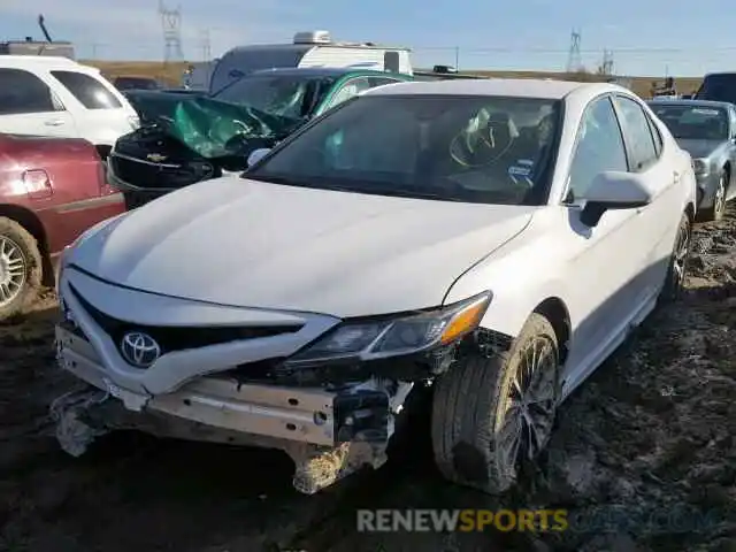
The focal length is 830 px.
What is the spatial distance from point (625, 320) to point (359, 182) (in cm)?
161

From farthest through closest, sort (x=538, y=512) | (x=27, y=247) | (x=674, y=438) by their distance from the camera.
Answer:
(x=27, y=247), (x=674, y=438), (x=538, y=512)

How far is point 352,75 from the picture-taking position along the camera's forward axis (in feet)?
30.0

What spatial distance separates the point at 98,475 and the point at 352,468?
115 cm

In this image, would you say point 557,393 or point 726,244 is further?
point 726,244

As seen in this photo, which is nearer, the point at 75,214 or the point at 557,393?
the point at 557,393

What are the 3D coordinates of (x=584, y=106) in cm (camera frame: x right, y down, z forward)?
(104, -81, 397)

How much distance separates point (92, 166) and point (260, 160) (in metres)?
1.83

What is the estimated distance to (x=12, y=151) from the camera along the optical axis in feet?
16.7

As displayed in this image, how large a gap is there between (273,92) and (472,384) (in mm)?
6873

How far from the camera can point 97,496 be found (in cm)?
313

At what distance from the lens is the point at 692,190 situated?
5582 millimetres

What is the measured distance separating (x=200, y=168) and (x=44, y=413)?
3451mm

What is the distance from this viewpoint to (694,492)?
330cm

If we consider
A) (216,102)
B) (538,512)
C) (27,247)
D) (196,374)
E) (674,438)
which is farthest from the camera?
(216,102)

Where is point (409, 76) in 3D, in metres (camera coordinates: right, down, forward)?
(0.55, -2.59, 10.74)

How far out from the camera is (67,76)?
8.21m

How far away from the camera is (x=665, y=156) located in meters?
5.02

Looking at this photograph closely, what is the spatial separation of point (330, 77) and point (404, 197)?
5.78 metres

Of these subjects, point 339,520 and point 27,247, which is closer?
point 339,520

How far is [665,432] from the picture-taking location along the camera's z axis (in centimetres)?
381

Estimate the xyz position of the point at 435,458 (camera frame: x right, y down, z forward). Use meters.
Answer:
(0.25, 0.67, 3.04)

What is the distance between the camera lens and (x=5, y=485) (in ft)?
10.5
